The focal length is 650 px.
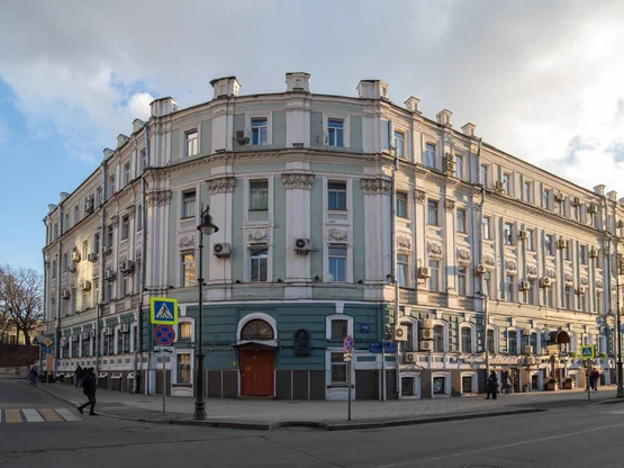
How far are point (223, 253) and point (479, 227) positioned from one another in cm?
1539

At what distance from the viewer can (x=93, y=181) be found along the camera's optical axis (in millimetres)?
44531

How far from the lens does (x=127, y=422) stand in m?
19.2

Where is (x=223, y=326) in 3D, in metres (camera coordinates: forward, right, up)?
(29.69, -4.09, -4.27)

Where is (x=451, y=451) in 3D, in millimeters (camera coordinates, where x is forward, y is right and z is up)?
(12894, 2772, -4326)

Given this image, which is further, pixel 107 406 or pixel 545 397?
pixel 545 397

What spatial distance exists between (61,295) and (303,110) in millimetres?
30568

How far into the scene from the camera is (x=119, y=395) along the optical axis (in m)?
31.1

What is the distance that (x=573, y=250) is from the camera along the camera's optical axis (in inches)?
1790

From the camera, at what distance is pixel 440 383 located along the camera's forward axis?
3263 centimetres

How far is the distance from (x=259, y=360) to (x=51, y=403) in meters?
9.03

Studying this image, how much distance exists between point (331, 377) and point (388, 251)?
654 cm

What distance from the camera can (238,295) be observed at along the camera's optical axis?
97.6 ft

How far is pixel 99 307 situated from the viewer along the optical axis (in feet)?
133

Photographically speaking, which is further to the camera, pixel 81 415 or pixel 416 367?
pixel 416 367

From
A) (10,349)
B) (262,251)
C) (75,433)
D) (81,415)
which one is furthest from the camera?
(10,349)

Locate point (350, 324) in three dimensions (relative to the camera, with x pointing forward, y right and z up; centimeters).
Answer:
(2954, 174, -413)

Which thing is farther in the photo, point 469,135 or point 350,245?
point 469,135

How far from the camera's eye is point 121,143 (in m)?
39.5

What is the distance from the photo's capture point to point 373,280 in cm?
3039

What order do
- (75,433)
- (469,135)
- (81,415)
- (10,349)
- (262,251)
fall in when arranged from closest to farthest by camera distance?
(75,433), (81,415), (262,251), (469,135), (10,349)

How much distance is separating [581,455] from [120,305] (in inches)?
1159

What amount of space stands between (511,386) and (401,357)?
8748mm
